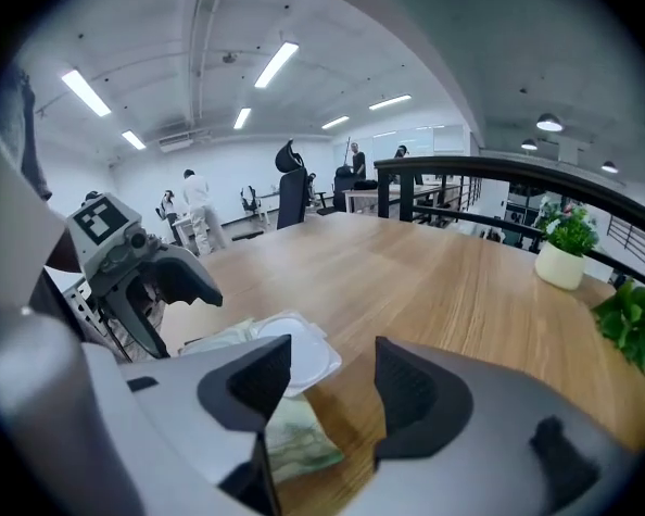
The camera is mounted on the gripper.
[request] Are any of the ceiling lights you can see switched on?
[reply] Yes, they are.
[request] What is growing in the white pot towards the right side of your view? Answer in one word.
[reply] Plant
[request] Estimate the camera's range to the spot at column 239, row 167. Use a full sentence.
[reply] The estimated depth of the spot at column 239, row 167 from the camera is 16.0 feet.
[request] Straight-line distance, the spot at column 213, row 344 to the lid seen at column 295, row 354? Use a full sentence.
[reply] From the spot at column 213, row 344 to the lid seen at column 295, row 354 it is 0.3 feet.
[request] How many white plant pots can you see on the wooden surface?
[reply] Just one.
[request] Say how much deeper the spot at column 310, row 142 sits than the spot at column 213, row 344. Use a full sentence.
[reply] With the spot at column 213, row 344 set to zero depth, the spot at column 310, row 142 sits at 17.7 feet.
[request] Does the camera see the lid seen at column 295, row 354 at a greater distance than the spot at column 262, row 177?
[reply] No.
